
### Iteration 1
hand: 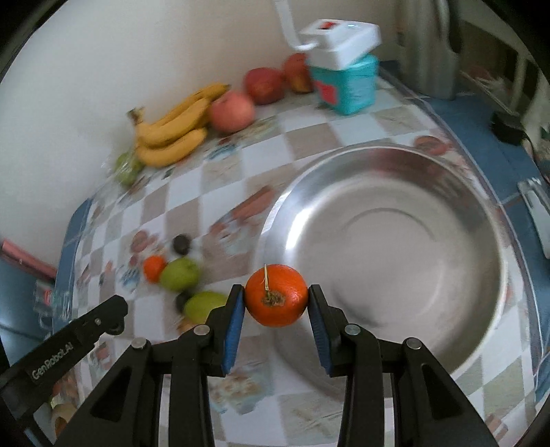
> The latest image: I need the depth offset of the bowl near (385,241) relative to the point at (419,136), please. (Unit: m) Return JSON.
{"value_m": -0.027}
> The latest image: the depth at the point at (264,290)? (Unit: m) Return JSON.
{"value_m": 0.105}

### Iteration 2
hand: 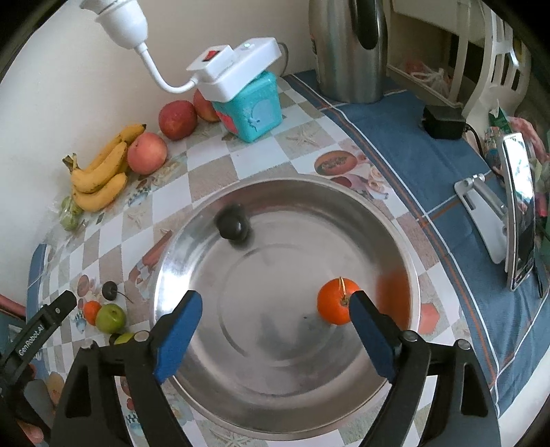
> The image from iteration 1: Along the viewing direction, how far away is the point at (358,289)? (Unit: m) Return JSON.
{"value_m": 0.170}

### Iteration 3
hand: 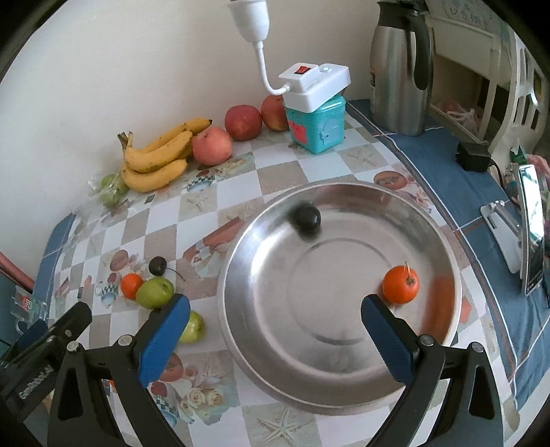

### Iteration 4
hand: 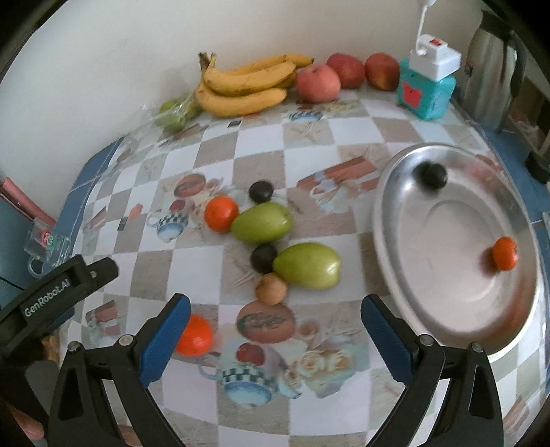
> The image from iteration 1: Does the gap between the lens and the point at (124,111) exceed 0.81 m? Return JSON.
{"value": false}
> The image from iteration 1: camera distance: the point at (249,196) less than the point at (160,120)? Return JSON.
{"value": true}

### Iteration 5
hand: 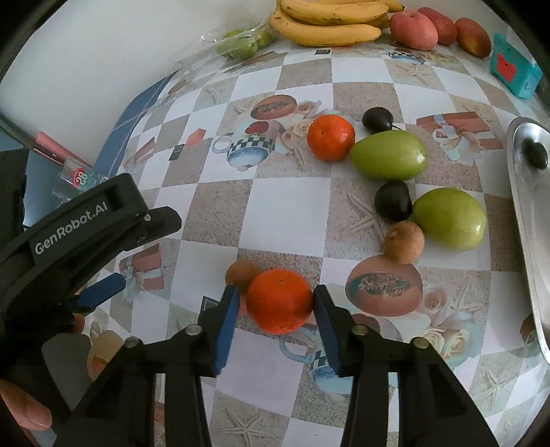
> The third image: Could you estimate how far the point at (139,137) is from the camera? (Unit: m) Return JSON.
{"value_m": 0.392}

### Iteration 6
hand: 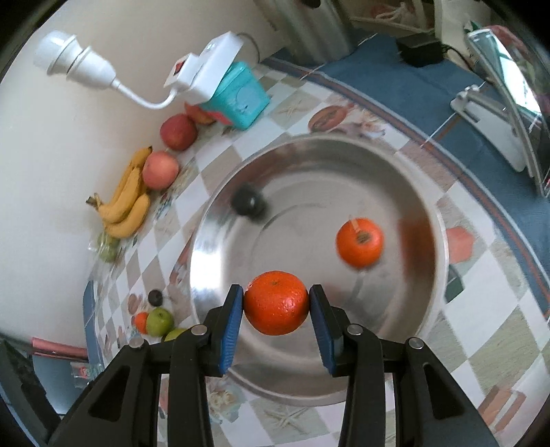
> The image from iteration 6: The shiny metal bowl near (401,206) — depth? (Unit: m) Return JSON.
{"value_m": 0.143}
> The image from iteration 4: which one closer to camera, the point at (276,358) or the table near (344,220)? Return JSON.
{"value": "point at (276,358)"}
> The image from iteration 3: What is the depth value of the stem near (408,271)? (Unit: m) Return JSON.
{"value_m": 0.158}
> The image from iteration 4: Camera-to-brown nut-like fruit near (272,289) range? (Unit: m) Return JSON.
{"value_m": 0.162}
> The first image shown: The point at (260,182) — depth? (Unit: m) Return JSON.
{"value_m": 0.252}
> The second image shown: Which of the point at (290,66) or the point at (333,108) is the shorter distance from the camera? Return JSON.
{"value": "point at (333,108)"}
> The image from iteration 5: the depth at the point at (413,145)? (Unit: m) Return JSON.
{"value_m": 0.105}
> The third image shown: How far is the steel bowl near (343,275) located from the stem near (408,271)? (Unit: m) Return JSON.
{"value_m": 0.068}
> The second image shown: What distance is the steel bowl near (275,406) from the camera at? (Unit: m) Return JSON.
{"value_m": 0.137}
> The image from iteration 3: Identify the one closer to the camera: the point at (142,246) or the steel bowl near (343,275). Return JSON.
{"value": "steel bowl near (343,275)"}
